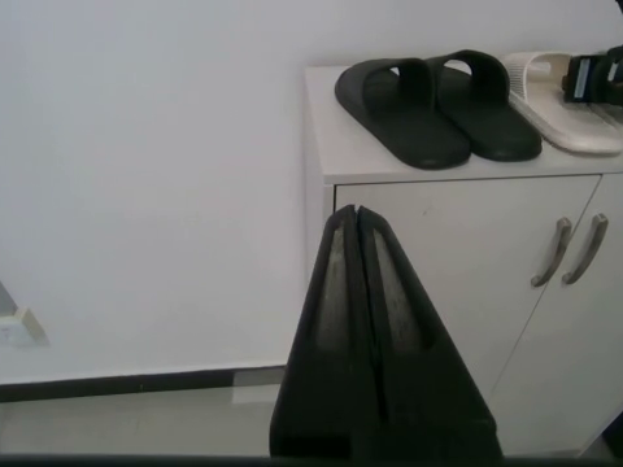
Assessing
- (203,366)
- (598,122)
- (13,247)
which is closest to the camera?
(598,122)

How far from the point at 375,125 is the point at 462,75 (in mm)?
154

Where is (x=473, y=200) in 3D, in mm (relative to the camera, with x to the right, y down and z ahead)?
(129, -27, 337)

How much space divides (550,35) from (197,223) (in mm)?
539

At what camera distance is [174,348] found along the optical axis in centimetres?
81.6

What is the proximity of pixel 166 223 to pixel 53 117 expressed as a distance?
19.6 centimetres

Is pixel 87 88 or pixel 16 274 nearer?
pixel 87 88

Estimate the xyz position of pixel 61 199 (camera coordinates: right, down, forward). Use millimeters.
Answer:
(-347, -48, 594)

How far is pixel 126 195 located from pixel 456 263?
17.87 inches

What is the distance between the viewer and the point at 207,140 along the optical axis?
1.845ft

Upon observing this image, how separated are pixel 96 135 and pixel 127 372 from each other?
51.2 centimetres

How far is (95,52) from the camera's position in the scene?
48.7cm

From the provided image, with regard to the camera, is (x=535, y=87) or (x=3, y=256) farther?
(x=3, y=256)

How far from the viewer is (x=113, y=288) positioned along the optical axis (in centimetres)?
70.5

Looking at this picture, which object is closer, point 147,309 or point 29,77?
point 29,77

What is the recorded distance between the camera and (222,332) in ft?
2.621

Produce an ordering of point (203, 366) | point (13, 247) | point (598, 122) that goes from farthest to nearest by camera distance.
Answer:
1. point (203, 366)
2. point (13, 247)
3. point (598, 122)

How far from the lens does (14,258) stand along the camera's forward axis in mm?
649

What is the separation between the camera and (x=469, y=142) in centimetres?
33.1

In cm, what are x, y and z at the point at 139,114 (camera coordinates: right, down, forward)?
(-21.5, -14.8, 53.4)

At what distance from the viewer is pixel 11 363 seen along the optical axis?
2.628 ft

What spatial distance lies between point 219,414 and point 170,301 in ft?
0.932

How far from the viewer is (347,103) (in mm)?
378
